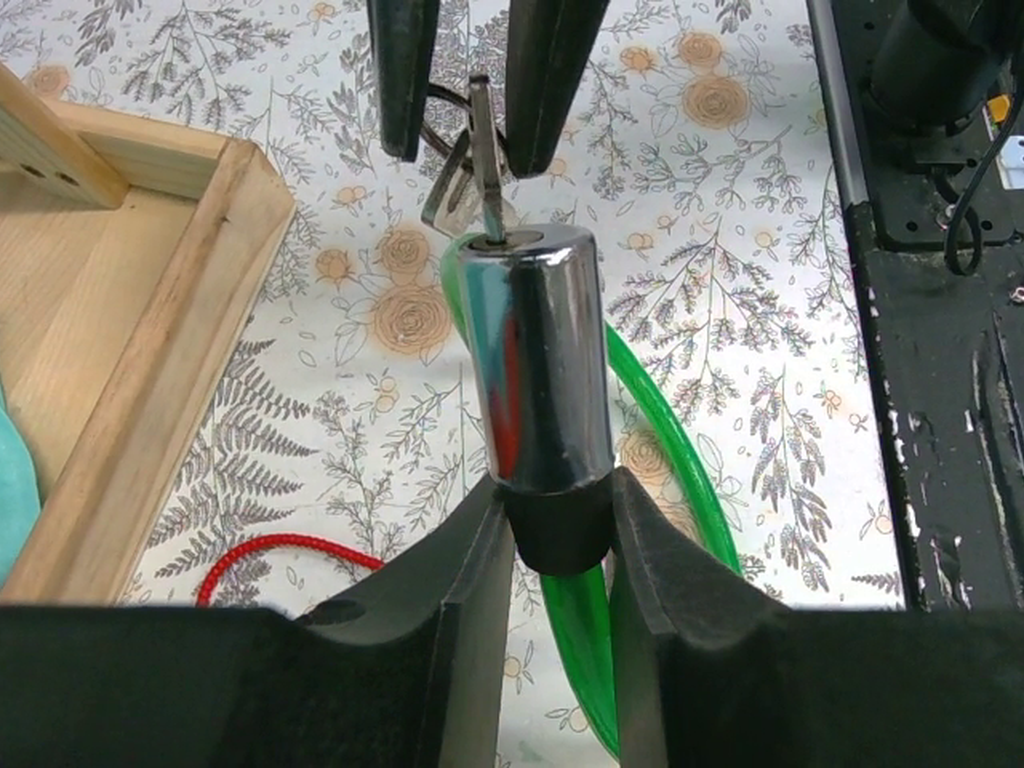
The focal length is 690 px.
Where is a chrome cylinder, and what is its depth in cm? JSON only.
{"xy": [528, 276], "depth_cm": 9.6}
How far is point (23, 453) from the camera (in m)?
0.317
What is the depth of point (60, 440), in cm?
33.6
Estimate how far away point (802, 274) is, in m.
0.367
